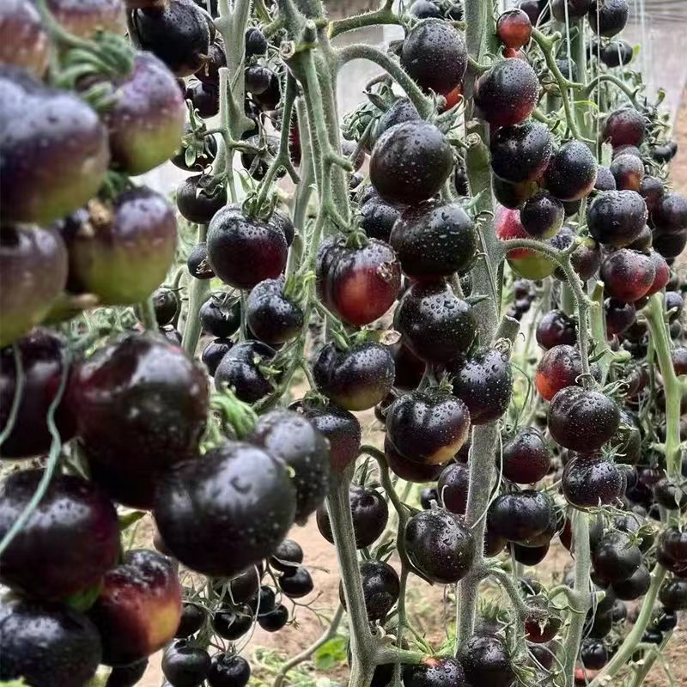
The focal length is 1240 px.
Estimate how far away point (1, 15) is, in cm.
29.1
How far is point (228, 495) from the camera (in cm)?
32.2
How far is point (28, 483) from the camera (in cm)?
33.1
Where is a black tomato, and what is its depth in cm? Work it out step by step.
Pixel: (130, 415)
Opposite edges: (122, 502), (149, 336)
Size in the image = √((149 - 122)² + (502 - 336)²) = 168 px
Real size ≈ 4.4 cm
Distance = focal length · real size / size in the image = 1240 · 4.4 / 168 = 32.5 cm
